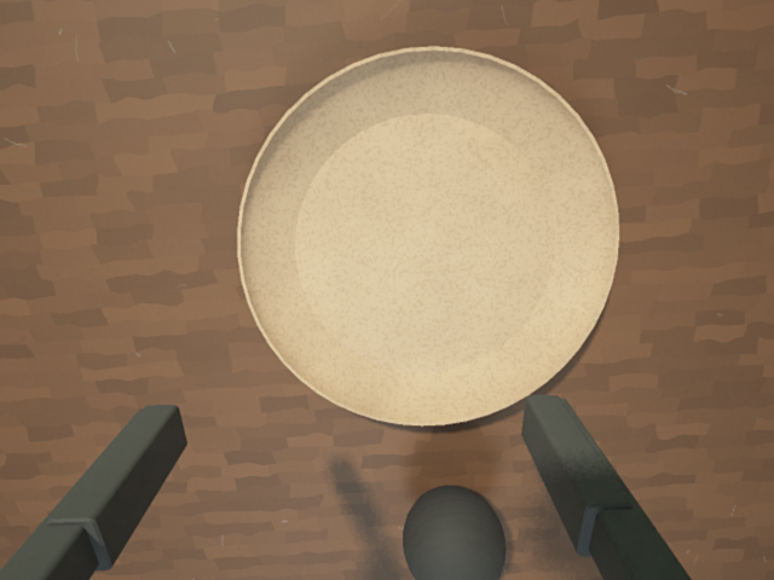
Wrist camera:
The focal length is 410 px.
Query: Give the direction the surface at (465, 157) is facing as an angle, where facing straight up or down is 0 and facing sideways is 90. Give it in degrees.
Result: 0°
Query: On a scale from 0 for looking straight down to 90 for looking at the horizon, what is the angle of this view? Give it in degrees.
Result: 15°
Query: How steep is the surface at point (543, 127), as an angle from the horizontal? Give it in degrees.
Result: 30°
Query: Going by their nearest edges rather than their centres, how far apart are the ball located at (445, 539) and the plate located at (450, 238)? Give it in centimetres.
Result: 4.0 cm
